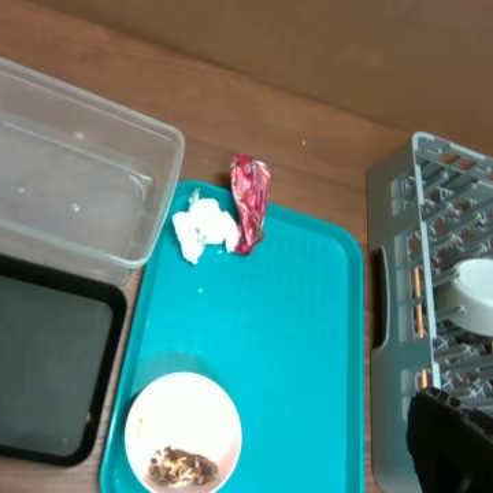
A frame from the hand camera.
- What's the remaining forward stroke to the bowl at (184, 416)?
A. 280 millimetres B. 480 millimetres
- A. 280 millimetres
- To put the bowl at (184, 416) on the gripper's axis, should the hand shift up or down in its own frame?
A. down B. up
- A. down
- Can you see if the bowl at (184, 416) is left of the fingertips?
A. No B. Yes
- B. Yes
